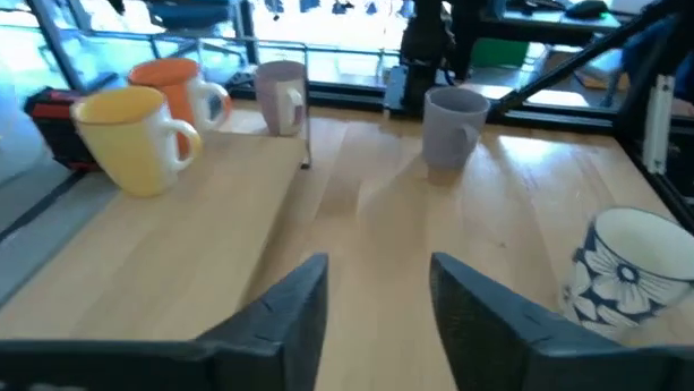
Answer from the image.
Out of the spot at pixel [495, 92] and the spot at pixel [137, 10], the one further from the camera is the spot at pixel [137, 10].
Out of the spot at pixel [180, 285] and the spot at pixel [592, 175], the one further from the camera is the spot at pixel [592, 175].
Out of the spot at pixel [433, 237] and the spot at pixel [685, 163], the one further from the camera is the spot at pixel [685, 163].
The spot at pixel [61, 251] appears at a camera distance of 356 millimeters.
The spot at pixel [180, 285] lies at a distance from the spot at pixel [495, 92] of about 709 millimeters.
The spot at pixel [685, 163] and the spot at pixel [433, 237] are 541 millimeters apart.
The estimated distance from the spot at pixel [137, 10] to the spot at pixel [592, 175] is 3514 millimeters.
